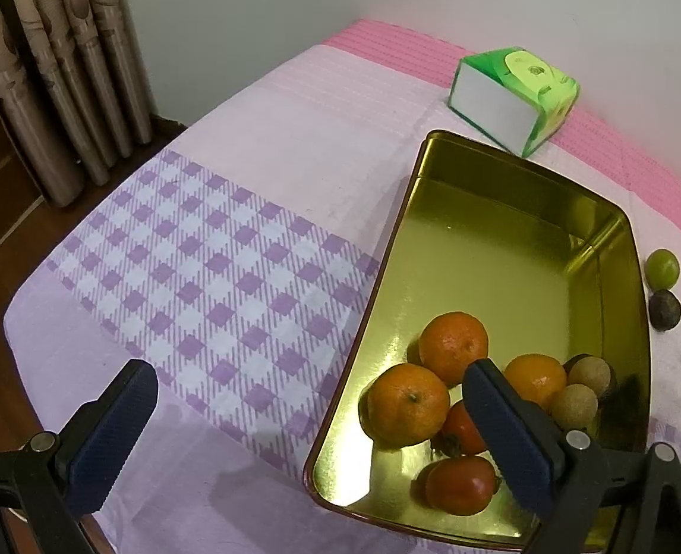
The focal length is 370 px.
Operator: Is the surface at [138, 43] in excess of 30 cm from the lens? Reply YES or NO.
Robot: YES
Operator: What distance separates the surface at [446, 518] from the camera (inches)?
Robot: About 6.1 in
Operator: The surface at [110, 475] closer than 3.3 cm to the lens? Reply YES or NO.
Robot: NO
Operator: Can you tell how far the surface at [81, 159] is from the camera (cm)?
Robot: About 78.7 cm
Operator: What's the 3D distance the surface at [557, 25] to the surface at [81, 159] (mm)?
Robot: About 1102 mm
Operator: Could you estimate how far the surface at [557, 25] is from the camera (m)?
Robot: About 0.331 m
